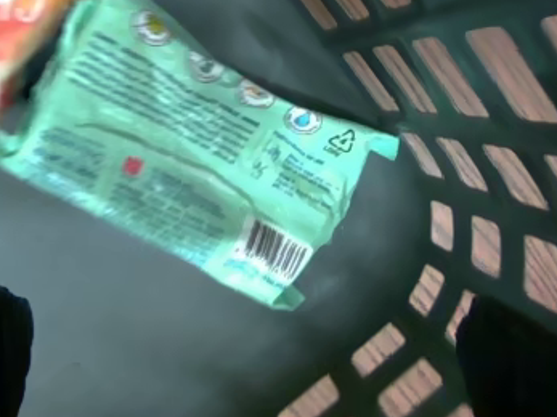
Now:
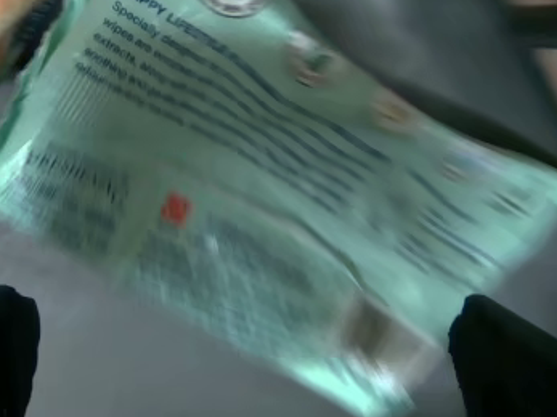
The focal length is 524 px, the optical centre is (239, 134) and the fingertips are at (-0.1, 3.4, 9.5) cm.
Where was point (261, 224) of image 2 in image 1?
[187, 173]
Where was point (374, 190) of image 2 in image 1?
[255, 146]
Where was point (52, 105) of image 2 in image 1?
[55, 104]
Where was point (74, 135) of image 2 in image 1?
[69, 122]
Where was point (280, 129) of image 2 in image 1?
[190, 110]
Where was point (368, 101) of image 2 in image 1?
[240, 88]
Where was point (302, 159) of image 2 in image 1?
[207, 129]
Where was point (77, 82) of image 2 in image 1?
[69, 89]
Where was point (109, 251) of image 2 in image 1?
[94, 193]
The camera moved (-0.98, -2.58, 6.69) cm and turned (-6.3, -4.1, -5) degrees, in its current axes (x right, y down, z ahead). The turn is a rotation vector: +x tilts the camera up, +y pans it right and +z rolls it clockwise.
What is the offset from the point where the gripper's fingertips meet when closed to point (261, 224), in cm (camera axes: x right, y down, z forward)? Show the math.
Same point in image 1: (187, 173)
Lens distortion: small
Without the rotation = (187, 173) rotated by (6.3, 4.1, 5) degrees = (224, 112)
Parallax in y = 112 - 224 = -112 px
Pixels from centre = 112 - 134 = -22 px
Depth = (focal length * move down - pixels from centre * move ahead) / parallax = (524 * (-2.58) - (-22) * 6.69) / (-112) = (-1351.92 - (-147.18)) / (-112) = -1204.74 / (-112) = 10.8 cm
Right of the camera = (x - centre x) * depth / focal length = (261 - 239) * 10.8 / 524 = 0.5 cm
Down from the camera = (y - centre y) * depth / focal length = (224 - 134) * 10.8 / 524 = 1.9 cm
Offset = (right, down, depth) - fingertips = (0.5, 1.9, 10.8) - (-0.1, 3.4, 9.5) = (0.6, -1.5, 1.3) cm
Would closing now pinch that exact spot? no
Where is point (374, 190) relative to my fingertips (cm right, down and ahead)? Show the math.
Same point in image 1: (255, 146)
Lens distortion: small
Without the rotation = (255, 146) rotated by (6.3, 4.1, 5) degrees = (294, 91)
Parallax in y = 91 - 190 = -99 px
Pixels from centre = 91 - 134 = -43 px
Depth = (focal length * move down - pixels from centre * move ahead) / parallax = (524 * (-2.58) - (-43) * 6.69) / (-99) = (-1351.92 - (-287.67)) / (-99) = -1064.25 / (-99) = 10.8 cm
Right of the camera = (x - centre x) * depth / focal length = (374 - 239) * 10.8 / 524 = 2.8 cm
Down from the camera = (y - centre y) * depth / focal length = (190 - 134) * 10.8 / 524 = 1.2 cm
Offset = (right, down, depth) - fingertips = (2.8, 1.2, 10.8) - (-0.1, 3.4, 9.5) = (2.9, -2.2, 1.3) cm
Would closing now pinch that exact spot? no
